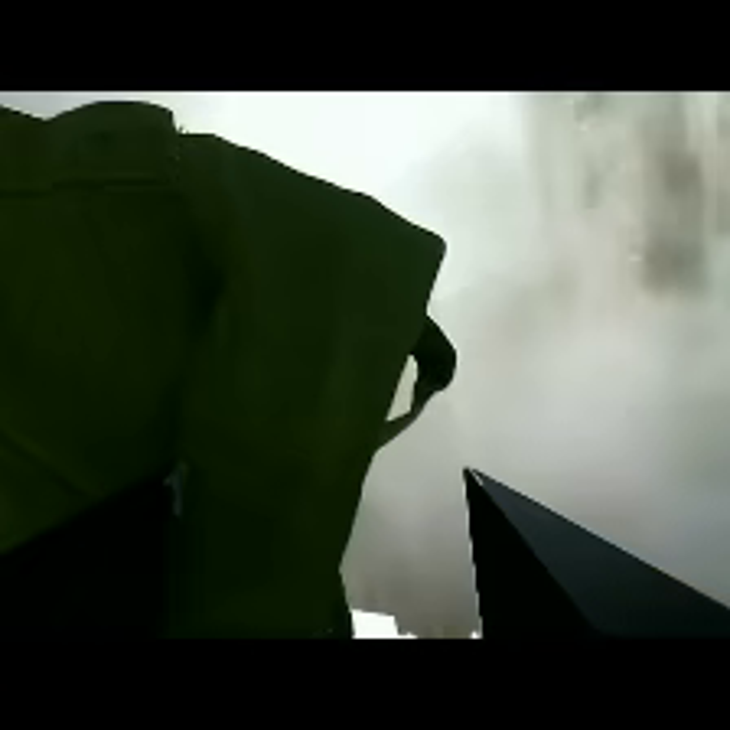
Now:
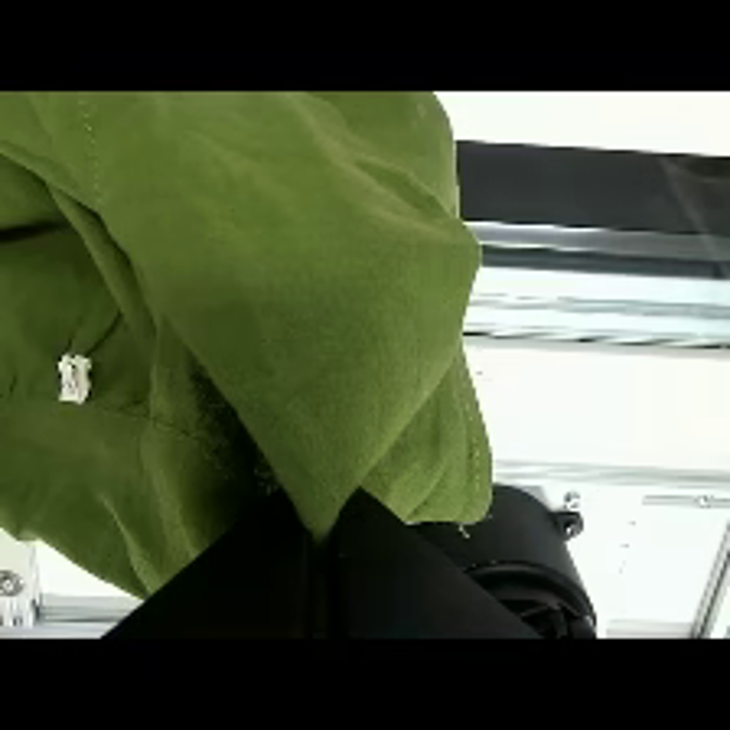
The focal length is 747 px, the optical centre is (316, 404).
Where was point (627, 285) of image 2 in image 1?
out of view
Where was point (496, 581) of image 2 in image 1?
out of view
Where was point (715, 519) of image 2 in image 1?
out of view
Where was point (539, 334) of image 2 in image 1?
out of view
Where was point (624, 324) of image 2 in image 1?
out of view
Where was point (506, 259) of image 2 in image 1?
out of view
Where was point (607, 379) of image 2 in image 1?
out of view
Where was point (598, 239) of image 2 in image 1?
out of view
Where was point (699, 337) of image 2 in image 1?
out of view
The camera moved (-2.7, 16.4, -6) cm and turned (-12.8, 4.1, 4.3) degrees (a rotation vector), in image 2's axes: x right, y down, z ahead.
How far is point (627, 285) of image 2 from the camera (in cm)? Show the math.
In image 1: out of view, so can't triangulate
Estimated depth ≈ 40.5 cm
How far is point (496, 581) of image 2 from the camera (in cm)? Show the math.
In image 1: out of view, so can't triangulate
Estimated depth ≈ 39.7 cm
